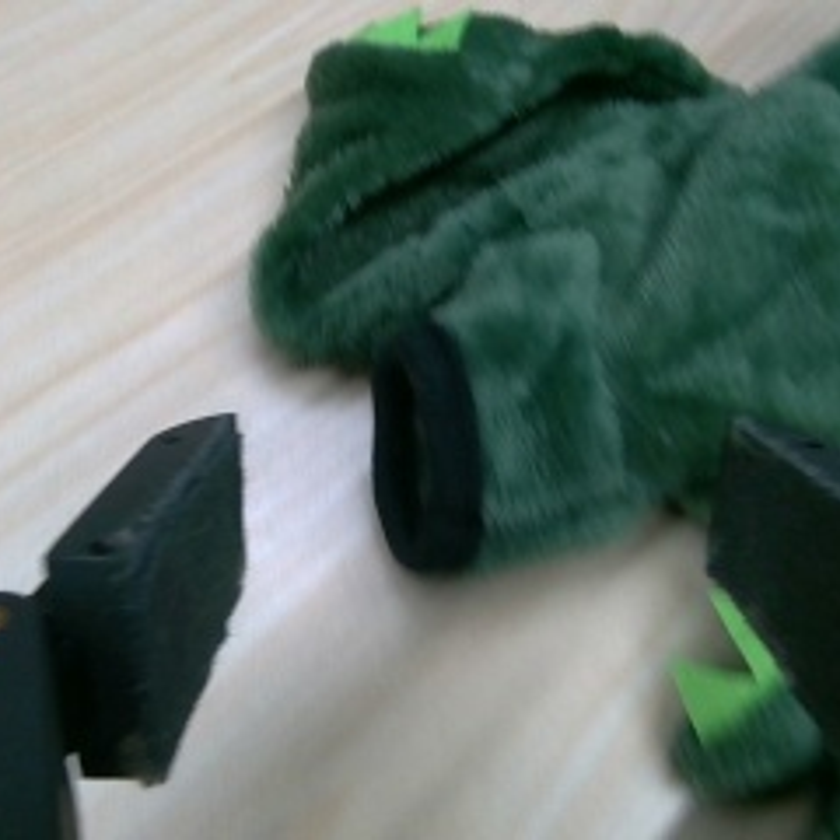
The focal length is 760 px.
Operator: Ignoring horizontal offset, is the pinched green cloth at 568,246 down or up from the black ribbed cuff in the frame? Answer in JSON.
Robot: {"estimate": "up"}
Operator: Imagine someone sliding the black ribbed cuff over to the pinched green cloth at 568,246. Right or left, in the image? Answer in JSON.
Robot: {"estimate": "right"}
